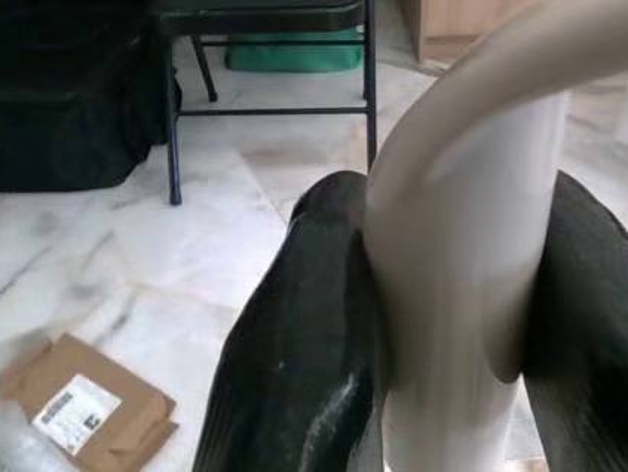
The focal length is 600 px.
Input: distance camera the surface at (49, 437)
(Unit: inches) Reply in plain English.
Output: Estimated at 34.5 inches.
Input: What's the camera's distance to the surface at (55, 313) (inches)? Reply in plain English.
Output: Roughly 41.7 inches from the viewpoint.
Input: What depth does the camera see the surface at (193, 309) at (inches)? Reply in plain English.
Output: Roughly 41.1 inches.
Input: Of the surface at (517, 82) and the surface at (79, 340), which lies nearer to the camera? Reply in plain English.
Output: The surface at (517, 82) is closer to the camera.
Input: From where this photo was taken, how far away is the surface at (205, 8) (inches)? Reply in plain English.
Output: It's roughly 38.9 inches from the lens.
